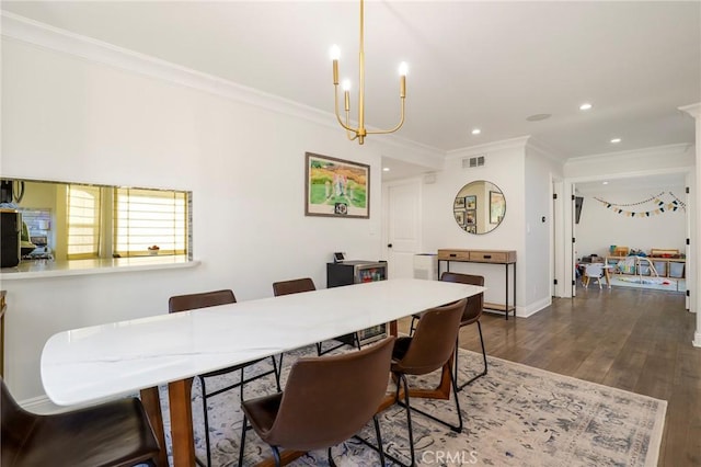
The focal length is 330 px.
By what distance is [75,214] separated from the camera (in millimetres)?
2303

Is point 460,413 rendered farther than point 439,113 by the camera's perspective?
No

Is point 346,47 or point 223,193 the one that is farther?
point 223,193

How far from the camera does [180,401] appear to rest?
1.16 m

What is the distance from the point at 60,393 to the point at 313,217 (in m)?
2.84

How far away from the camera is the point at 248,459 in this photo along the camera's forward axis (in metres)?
1.73

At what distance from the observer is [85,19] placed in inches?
80.0

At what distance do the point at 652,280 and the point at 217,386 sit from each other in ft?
31.4

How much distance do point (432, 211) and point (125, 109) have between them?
177 inches

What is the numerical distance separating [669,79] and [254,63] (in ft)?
11.3

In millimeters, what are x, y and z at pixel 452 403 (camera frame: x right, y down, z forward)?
(713, 1185, 2305)

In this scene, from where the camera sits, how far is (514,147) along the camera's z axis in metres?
4.65

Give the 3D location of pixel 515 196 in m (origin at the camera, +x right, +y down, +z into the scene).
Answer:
(2.34, -0.52, 4.71)

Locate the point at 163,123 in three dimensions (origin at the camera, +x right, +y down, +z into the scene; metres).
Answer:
(-1.47, -0.87, 2.61)

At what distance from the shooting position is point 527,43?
2270mm

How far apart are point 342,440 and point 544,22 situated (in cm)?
253

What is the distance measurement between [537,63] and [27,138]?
11.7ft

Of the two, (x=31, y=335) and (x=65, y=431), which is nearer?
(x=65, y=431)

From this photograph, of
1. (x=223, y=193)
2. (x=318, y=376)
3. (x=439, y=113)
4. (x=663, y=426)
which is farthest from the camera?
(x=439, y=113)

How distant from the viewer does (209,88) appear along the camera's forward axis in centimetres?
282

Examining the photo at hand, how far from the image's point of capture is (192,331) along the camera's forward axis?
1404mm

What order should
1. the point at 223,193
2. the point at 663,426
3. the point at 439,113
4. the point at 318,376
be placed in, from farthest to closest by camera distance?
the point at 439,113
the point at 223,193
the point at 663,426
the point at 318,376

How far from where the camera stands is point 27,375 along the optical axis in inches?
83.5
